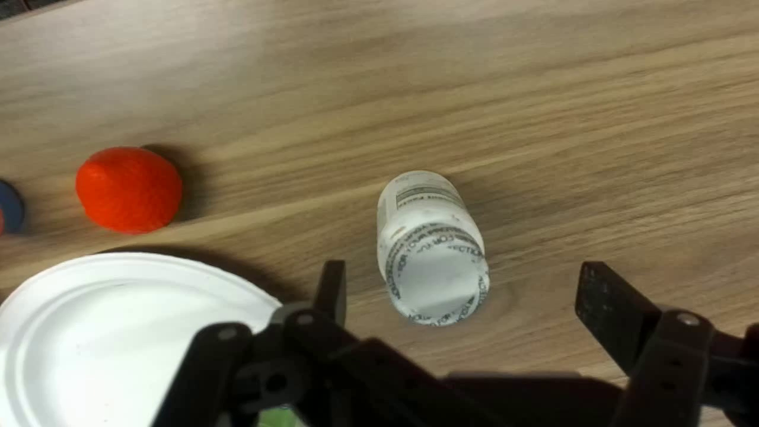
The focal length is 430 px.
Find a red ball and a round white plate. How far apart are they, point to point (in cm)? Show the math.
Red ball: pixel (127, 190), depth ≈ 19.6 cm
Round white plate: pixel (148, 296), depth ≈ 25.6 cm
Offset across the image ≈ 6.3 cm
Depth offset = 25.6 - 19.6 = 6.0 cm
Total distance = sqrt(offset across the image^2 + depth offset^2) = sqrt(6.3^2 + 6.0^2) = 8.7 cm
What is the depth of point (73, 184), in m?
0.24
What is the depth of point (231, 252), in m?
0.25
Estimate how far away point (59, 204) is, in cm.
24.1
